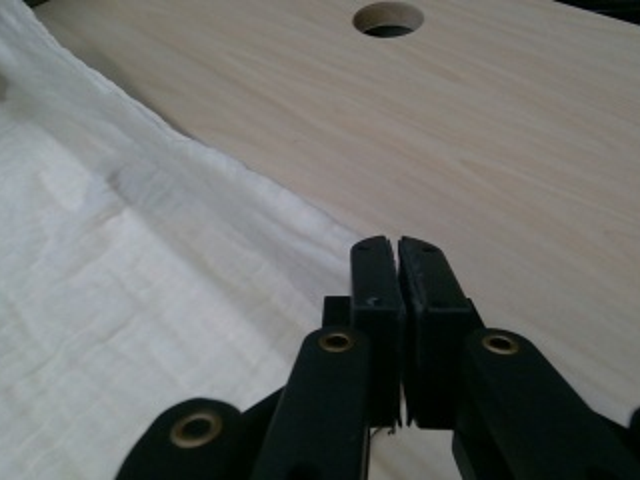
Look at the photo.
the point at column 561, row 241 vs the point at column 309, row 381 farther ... the point at column 561, row 241
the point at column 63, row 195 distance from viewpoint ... 235 mm
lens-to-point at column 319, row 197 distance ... 212 mm
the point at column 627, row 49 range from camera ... 252 mm
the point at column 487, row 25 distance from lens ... 280 mm
